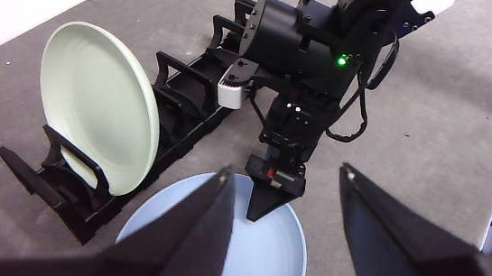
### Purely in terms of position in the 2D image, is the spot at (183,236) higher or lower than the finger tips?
The spot at (183,236) is lower in the 2D image.

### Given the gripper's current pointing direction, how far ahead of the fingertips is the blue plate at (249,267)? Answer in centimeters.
Still 22.7 cm.

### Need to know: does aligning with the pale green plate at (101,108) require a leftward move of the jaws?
Yes.

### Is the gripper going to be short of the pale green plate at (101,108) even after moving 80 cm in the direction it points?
No.

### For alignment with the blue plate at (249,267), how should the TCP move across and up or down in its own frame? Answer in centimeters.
Aligning the claw with the blue plate at (249,267) in the gripper's own frame takes 4.0 cm left and 25.0 cm down.

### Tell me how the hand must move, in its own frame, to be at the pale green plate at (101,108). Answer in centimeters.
Move the gripper 21.9 cm left, 11.3 cm down and 33.3 cm forward.

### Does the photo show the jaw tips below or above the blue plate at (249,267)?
In the photo, the jaw tips are above the blue plate at (249,267).

